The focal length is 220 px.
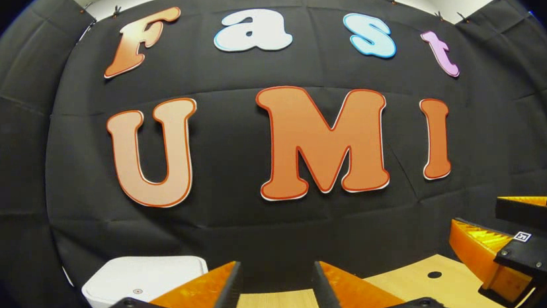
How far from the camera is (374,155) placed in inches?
22.12

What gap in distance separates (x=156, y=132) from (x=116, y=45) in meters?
0.546

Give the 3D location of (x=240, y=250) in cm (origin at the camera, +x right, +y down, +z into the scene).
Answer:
(-9.5, 30.8, 53.9)

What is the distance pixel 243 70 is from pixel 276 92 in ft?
0.404

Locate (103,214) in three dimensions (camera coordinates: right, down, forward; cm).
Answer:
(-55.9, 21.6, 50.0)

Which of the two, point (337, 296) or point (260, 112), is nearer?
point (337, 296)

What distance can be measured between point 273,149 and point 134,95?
489 mm

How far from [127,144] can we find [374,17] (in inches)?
40.98

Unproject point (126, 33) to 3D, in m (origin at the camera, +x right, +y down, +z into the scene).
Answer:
(-0.608, -0.582, 0.580)

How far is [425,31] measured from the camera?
626 millimetres

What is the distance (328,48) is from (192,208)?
681 mm

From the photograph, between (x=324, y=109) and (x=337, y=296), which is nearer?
(x=337, y=296)

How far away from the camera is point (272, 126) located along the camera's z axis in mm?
536

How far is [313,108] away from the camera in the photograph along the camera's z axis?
549mm

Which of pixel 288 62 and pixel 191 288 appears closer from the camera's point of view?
pixel 191 288

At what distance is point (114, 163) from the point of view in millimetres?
529

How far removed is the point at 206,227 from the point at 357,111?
0.563 meters

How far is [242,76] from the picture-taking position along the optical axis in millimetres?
549

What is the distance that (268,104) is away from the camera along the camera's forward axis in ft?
1.766

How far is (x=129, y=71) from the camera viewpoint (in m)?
0.559

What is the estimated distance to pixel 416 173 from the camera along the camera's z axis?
58.9 cm
